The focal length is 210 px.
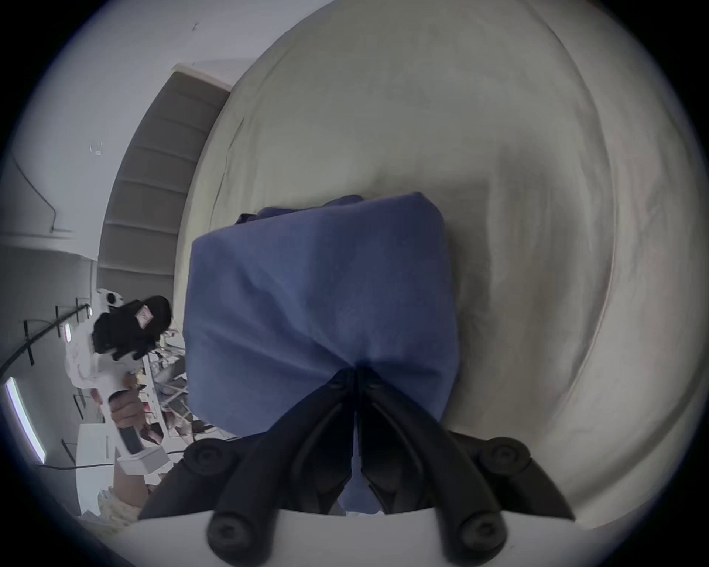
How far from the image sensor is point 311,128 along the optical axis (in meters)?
0.144

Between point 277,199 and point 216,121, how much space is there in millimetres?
835

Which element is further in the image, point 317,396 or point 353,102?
point 353,102

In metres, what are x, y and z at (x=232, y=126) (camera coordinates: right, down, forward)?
(-0.262, -0.337, 0.316)

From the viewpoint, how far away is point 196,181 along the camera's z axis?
48.6 cm

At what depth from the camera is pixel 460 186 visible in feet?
0.266

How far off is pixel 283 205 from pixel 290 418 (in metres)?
0.149

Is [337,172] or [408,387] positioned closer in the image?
[408,387]

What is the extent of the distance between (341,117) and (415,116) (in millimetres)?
63

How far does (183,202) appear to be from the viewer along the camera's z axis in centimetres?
61.4

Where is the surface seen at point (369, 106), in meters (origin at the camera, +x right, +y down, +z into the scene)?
(0.010, -0.123, 0.111)

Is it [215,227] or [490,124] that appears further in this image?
[215,227]

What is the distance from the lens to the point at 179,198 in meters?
0.597

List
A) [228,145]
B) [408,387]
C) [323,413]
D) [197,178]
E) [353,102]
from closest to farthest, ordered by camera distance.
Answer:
[323,413] → [408,387] → [353,102] → [228,145] → [197,178]

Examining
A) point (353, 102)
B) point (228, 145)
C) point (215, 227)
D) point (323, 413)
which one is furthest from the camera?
point (228, 145)

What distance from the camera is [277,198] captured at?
0.162 meters

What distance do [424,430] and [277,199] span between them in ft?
0.604

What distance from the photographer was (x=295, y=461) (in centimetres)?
4.4

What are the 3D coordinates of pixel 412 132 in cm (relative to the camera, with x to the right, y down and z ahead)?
(3.2, -8.4, 9.4)

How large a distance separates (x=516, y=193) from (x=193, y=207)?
0.659 meters

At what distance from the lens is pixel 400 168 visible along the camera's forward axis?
9.8cm

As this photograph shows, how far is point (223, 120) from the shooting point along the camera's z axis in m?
0.426

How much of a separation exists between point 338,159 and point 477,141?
0.286 ft
